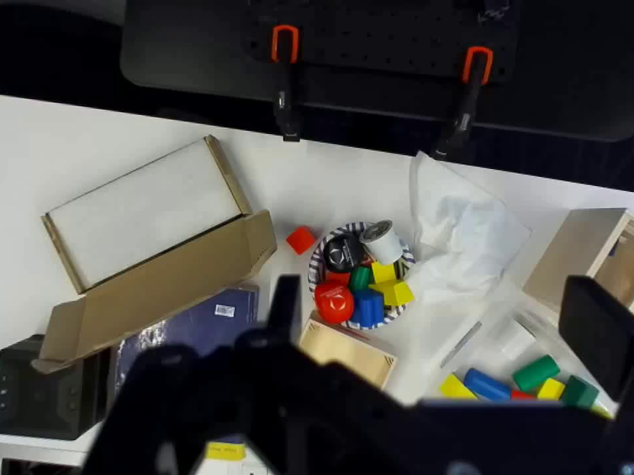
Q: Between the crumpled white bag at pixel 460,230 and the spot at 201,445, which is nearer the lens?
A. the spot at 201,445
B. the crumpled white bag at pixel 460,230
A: A
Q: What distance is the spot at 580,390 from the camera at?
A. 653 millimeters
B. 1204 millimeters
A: A
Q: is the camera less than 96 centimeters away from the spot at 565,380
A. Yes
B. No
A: A
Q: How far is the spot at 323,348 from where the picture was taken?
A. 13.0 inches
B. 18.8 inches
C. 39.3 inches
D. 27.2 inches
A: D
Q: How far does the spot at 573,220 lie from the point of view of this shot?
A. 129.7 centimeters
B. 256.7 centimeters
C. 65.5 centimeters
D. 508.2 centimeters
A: C
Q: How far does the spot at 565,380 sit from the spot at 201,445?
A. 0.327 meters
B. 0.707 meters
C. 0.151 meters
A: B
